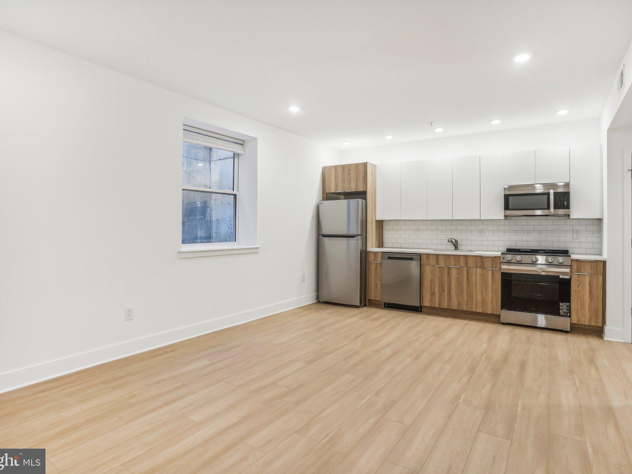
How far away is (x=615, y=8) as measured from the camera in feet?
7.27

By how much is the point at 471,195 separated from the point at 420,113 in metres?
1.50

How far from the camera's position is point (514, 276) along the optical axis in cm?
436

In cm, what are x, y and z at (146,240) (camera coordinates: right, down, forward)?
(-167, 3, 354)

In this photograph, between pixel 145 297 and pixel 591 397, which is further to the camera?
pixel 145 297

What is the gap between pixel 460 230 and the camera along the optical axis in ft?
17.9

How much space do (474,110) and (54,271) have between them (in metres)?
4.60

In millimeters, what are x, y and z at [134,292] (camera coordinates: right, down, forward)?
(-1744, 538, 3442)

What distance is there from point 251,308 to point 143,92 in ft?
9.14

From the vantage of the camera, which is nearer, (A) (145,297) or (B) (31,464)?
(B) (31,464)

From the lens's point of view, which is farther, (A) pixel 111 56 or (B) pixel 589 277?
(B) pixel 589 277

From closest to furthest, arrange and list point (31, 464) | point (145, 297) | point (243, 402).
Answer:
1. point (31, 464)
2. point (243, 402)
3. point (145, 297)

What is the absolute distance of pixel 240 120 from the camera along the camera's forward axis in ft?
14.8

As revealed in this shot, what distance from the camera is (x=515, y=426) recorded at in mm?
2119

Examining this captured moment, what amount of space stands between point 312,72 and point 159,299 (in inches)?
106

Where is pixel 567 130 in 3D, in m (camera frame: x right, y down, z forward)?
(3.38, -1.44, 4.67)

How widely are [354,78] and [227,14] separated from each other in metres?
1.36

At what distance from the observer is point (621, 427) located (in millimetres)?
2086

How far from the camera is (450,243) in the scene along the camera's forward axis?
553 centimetres

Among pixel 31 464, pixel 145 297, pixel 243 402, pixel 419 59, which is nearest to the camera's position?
pixel 31 464

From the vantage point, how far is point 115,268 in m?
3.29

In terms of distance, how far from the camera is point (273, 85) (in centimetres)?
355

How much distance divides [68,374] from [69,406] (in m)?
0.63
